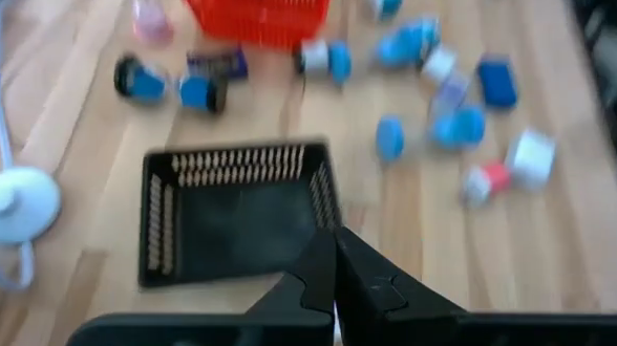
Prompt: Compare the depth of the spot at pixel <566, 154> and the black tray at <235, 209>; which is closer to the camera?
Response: black tray at <235, 209>

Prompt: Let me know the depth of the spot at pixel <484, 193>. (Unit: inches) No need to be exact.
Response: 13

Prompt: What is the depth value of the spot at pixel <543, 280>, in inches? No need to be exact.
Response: 13

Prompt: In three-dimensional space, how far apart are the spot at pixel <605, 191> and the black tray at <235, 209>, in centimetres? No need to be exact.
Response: 40

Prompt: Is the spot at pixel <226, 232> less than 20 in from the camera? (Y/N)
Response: Y.

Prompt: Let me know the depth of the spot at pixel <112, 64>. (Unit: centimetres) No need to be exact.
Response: 37

